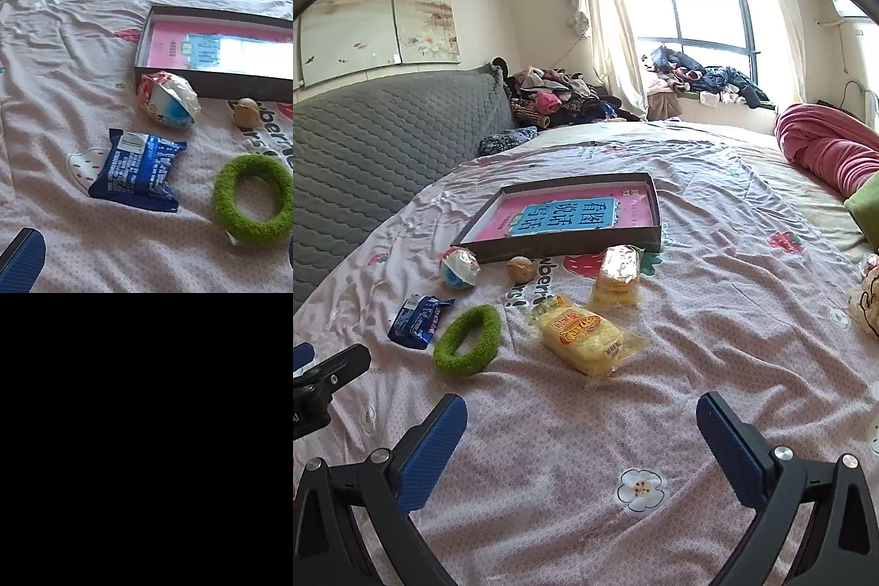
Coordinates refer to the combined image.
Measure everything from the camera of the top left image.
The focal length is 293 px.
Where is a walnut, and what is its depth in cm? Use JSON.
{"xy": [245, 110], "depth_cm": 30.0}
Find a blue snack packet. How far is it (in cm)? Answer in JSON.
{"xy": [139, 169], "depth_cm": 22.7}
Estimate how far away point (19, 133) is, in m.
0.266
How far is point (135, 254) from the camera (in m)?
0.192
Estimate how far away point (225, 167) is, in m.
0.238
